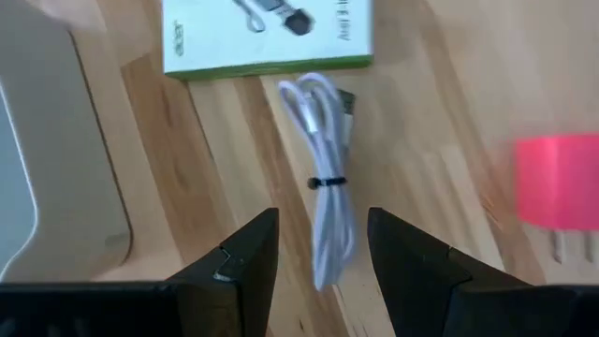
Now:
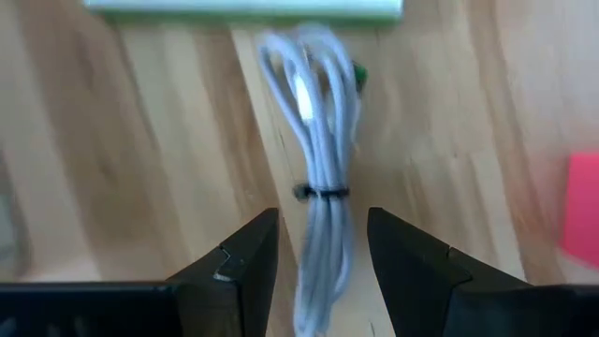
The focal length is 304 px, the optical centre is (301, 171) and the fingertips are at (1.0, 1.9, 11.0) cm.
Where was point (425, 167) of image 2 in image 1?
[405, 161]
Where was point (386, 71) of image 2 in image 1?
[370, 95]
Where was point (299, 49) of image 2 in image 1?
[300, 85]
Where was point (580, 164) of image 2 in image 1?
[525, 149]
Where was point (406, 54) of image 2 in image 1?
[384, 82]
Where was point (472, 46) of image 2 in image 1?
[431, 71]
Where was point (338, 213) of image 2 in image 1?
[338, 195]
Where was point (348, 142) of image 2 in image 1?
[341, 144]
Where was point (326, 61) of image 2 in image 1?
[319, 91]
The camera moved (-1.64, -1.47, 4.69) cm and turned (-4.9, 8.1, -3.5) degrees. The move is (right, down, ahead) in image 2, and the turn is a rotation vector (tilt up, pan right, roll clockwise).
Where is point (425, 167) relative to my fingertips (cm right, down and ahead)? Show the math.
Same point in image 1: (405, 161)
Lens distortion: small
Without the rotation = (405, 161) rotated by (4.9, -8.1, 3.5) degrees = (361, 141)
Disparity in x = 361 - 425 = -64 px
Pixels from centre = 361 - 301 = 60 px
Depth = (focal length × move right - pixels from centre × move ahead) / disparity = (304 × (-1.64) - 60 × 4.69) / (-64) = (-498.56 - 281.4) / (-64) = -779.96 / (-64) = 12.2 cm
Right of the camera = (x - centre x) × depth / focal length = (425 - 301) × 12.2 / 304 = 5.0 cm
Down from the camera = (y - centre y) × depth / focal length = (167 - 171) × 12.2 / 304 = -0.2 cm
From the fingertips = (right, down, depth) - fingertips = (5.0, -0.2, 12.2) - (1.0, 1.9, 11.0) = (4.0, -2.1, 1.2) cm
Between the fingers? no
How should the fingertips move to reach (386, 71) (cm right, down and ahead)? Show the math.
Same point in image 1: (370, 95)
Lens distortion: small
Without the rotation = (370, 95) rotated by (4.9, -8.1, 3.5) degrees = (332, 72)
Disparity in x = 332 - 386 = -54 px
Pixels from centre = 332 - 301 = 31 px
Depth = (focal length × move right - pixels from centre × move ahead) / disparity = (304 × (-1.64) - 31 × 4.69) / (-54) = (-498.56 - 145.39) / (-54) = -643.95 / (-54) = 11.9 cm
Right of the camera = (x - centre x) × depth / focal length = (386 - 301) × 11.9 / 304 = 3.3 cm
Down from the camera = (y - centre y) × depth / focal length = (71 - 171) × 11.9 / 304 = -3.9 cm
From the fingertips = (right, down, depth) - fingertips = (3.3, -3.9, 11.9) - (1.0, 1.9, 11.0) = (2.3, -5.8, 0.9) cm
Between the fingers? no
